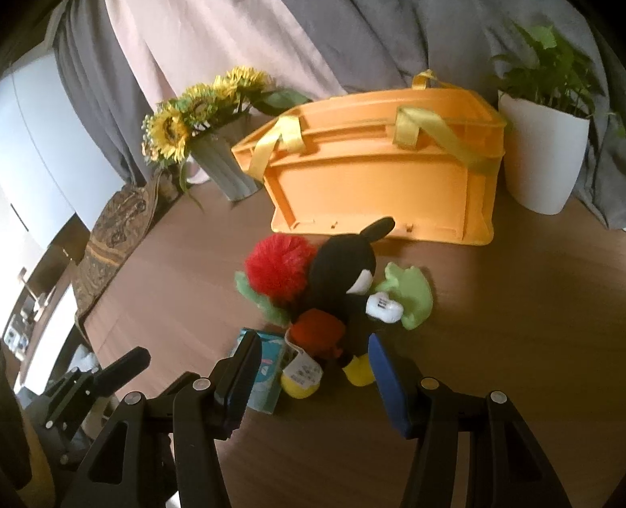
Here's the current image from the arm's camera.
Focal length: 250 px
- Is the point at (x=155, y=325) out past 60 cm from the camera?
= No
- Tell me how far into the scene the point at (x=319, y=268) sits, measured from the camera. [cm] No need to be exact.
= 20
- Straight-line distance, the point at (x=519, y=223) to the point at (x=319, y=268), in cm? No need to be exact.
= 26
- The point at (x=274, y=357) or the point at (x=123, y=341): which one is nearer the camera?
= point at (x=274, y=357)
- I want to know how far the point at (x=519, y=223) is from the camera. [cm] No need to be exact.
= 23
